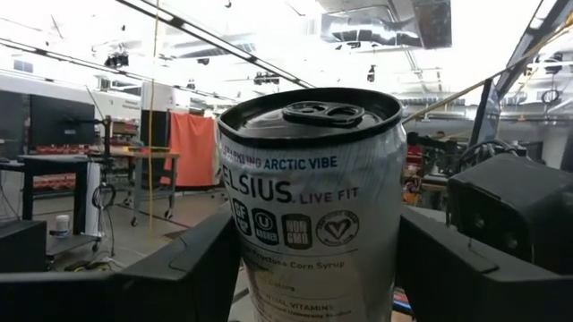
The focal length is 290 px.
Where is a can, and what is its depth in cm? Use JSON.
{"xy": [313, 206], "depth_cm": 6.9}
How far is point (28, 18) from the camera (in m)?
3.80
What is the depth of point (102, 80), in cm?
471.6
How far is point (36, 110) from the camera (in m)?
2.35
